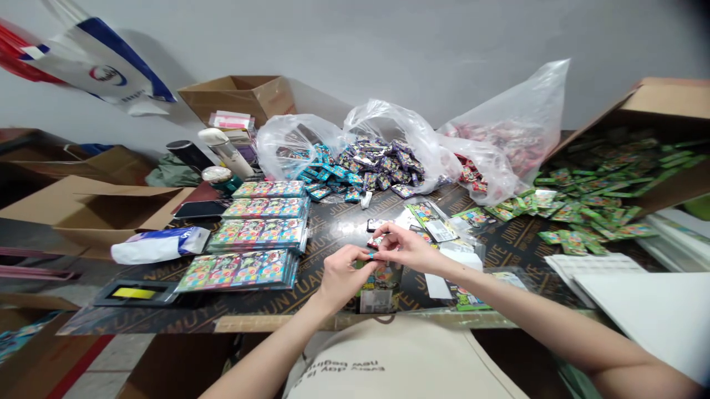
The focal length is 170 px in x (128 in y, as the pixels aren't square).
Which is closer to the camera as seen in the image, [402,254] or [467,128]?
[402,254]

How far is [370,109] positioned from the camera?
0.517 meters

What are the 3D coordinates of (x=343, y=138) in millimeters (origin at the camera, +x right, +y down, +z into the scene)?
(-62, -317, 693)

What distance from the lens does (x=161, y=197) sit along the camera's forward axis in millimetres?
990

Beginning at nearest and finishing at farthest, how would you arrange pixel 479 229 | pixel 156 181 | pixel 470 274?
pixel 470 274, pixel 479 229, pixel 156 181

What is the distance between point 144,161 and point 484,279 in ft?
6.870

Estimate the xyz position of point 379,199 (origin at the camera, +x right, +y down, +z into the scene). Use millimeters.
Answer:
(75, 7, 628)

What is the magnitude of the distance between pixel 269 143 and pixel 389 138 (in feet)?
1.659

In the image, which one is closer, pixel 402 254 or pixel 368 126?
pixel 402 254

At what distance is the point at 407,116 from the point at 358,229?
0.506 m

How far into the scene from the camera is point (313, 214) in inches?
22.92

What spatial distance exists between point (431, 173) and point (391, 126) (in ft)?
1.229

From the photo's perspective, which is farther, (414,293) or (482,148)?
(482,148)

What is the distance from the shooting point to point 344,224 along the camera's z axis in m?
0.540

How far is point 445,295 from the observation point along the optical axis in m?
0.397

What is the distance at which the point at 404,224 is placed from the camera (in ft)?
1.763

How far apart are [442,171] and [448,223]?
0.240m

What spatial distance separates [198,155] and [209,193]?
0.183 m

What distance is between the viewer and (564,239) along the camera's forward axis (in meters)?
0.498

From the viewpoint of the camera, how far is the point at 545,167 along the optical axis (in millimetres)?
649

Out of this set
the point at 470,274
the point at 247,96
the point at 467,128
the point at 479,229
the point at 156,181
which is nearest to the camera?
the point at 470,274

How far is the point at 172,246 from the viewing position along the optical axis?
0.418 metres

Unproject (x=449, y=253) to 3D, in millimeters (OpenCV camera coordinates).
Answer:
(244, 199, 469)
